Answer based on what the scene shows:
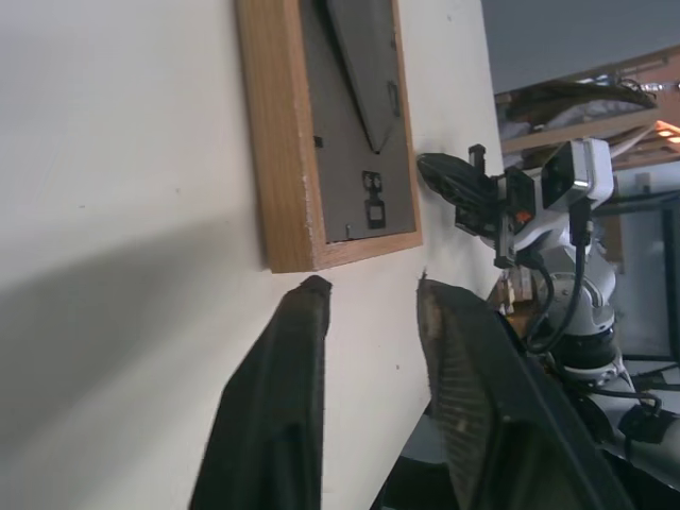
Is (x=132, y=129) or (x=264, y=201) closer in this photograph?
(x=132, y=129)

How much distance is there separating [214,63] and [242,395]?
0.432ft

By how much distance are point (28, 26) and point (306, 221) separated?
3.58 inches

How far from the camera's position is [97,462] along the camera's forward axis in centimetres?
10.9

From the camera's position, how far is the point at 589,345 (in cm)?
38.8

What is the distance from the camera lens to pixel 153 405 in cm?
12.3

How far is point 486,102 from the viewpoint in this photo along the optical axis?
58.4cm

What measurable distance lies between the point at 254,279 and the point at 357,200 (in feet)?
0.185

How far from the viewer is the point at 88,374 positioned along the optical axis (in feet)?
0.357

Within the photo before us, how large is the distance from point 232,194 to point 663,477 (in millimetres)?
402

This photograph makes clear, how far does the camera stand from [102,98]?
0.115 m

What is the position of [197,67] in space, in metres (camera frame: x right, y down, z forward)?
(-0.050, -0.066, 0.145)

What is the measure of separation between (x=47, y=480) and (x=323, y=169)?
125 mm

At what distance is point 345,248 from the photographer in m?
0.169

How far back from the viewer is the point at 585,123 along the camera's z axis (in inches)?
46.68

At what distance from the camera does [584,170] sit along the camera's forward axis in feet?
0.916

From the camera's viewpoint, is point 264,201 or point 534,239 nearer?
point 264,201

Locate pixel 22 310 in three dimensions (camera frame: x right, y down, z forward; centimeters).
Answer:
(-7.5, 1.3, 9.7)

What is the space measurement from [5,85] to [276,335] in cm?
8.8

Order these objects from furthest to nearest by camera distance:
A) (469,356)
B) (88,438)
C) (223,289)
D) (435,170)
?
(435,170), (223,289), (88,438), (469,356)

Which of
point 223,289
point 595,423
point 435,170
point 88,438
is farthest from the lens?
point 595,423

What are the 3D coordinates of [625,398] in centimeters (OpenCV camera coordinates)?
(26.7, 13.3, 38.6)
